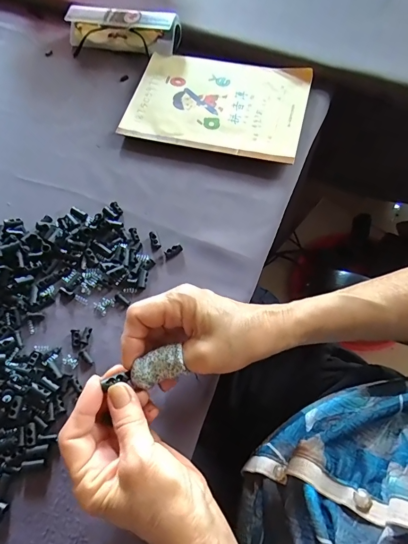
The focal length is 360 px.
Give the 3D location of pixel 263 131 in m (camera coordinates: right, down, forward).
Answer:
(0.069, -0.163, 0.419)

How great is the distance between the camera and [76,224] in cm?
38.4

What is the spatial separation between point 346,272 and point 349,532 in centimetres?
23.6

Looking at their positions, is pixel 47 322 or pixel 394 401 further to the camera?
pixel 47 322

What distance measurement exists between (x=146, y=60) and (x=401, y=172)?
0.41 meters

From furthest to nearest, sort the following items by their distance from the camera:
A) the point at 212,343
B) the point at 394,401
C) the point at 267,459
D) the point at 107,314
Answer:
the point at 107,314 → the point at 267,459 → the point at 394,401 → the point at 212,343

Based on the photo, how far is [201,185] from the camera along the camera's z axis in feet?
1.34

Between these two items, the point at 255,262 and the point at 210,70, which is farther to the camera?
the point at 210,70

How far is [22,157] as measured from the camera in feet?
1.40

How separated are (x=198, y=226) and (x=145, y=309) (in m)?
0.15

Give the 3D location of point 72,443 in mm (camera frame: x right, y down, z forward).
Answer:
(-84, 110, 231)

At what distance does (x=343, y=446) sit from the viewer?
278 mm

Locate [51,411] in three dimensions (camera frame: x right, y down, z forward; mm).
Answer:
(-129, 118, 306)

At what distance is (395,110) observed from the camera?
18.12 inches

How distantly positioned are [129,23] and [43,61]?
0.14m

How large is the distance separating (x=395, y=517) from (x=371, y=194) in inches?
21.70

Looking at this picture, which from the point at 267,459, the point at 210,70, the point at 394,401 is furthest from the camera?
the point at 210,70

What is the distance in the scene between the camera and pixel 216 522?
227 millimetres

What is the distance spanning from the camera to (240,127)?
1.398 ft

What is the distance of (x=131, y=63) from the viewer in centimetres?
49.0

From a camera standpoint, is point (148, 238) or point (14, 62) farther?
point (14, 62)

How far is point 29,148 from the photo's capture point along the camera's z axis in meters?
0.43

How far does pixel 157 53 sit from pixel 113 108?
0.10m
